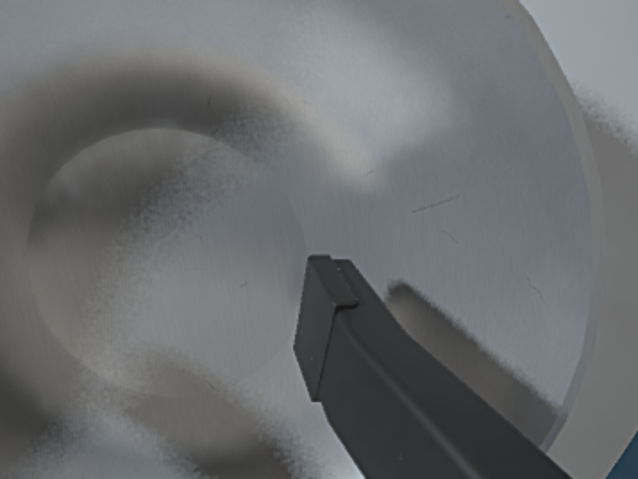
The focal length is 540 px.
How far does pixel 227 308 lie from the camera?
0.441ft

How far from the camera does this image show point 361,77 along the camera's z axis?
10.9 centimetres

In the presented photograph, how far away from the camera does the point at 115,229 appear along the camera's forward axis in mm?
125

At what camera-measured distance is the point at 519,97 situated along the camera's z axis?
0.091 m

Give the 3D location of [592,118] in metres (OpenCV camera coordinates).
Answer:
(0.077, -0.029, 0.134)

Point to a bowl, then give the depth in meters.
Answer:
(163, 201), 0.124 meters

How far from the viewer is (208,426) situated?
144 millimetres

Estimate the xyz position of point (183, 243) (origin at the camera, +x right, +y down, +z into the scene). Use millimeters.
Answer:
(-33, 1, 128)

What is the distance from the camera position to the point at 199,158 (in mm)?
122

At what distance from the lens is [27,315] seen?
130mm

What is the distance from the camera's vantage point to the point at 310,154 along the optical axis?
0.406 feet
